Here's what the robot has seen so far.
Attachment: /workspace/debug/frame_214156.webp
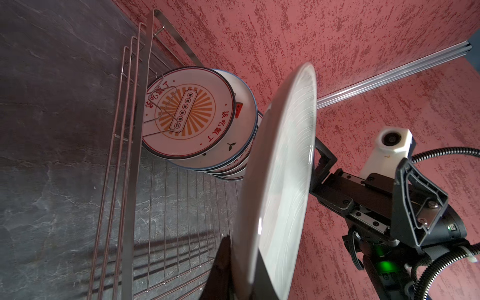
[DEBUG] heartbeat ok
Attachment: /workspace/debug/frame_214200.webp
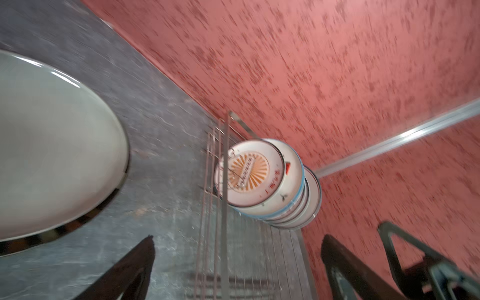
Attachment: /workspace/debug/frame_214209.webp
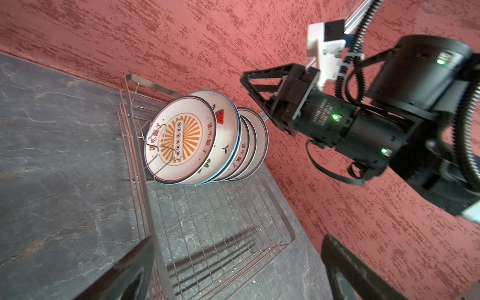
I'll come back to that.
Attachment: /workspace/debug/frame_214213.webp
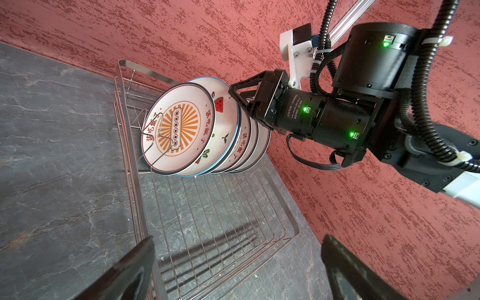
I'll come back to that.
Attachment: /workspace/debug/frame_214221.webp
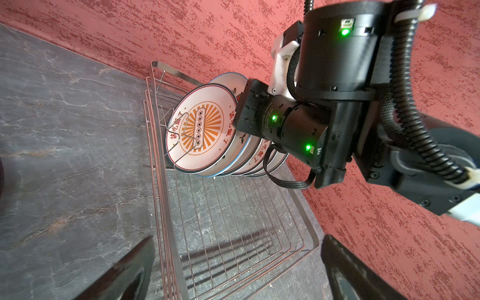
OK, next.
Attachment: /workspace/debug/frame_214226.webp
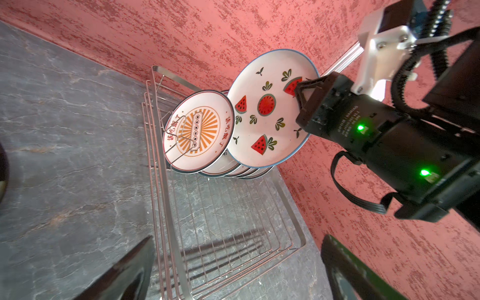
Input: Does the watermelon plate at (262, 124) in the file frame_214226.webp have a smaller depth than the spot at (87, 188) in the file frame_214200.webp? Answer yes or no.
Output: no
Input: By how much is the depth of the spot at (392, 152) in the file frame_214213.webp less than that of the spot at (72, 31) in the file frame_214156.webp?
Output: 8.4 centimeters
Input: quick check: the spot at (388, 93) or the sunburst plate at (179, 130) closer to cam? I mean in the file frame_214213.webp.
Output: the spot at (388, 93)
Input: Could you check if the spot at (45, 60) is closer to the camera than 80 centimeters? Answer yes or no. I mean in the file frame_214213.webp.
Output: yes
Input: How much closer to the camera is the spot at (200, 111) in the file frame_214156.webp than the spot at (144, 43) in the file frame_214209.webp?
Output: 11.8 centimeters
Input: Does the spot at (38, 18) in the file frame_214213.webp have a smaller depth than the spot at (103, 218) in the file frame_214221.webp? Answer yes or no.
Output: no
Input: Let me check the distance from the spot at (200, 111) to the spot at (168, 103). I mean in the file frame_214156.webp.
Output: roughly 6.4 centimeters
